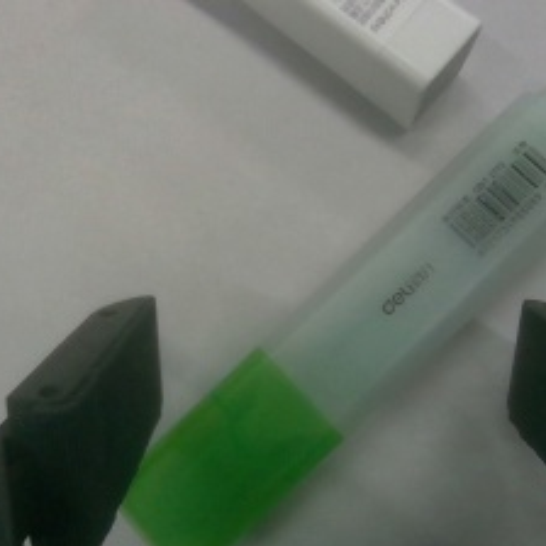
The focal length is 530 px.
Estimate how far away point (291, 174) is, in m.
0.121
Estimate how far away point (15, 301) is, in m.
0.121
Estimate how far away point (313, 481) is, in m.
0.110
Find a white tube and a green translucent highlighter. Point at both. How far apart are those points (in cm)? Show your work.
White tube: at (381, 42), depth: about 10.2 cm
Green translucent highlighter: at (381, 318), depth: about 9.8 cm
Gap across the image: about 5.3 cm
Depth gap = 10.2 - 9.8 = 0.4 cm
Total distance = sqrt(gap across the image^2 + depth gap^2) = sqrt(5.3^2 + 0.4^2) = 5.3 cm
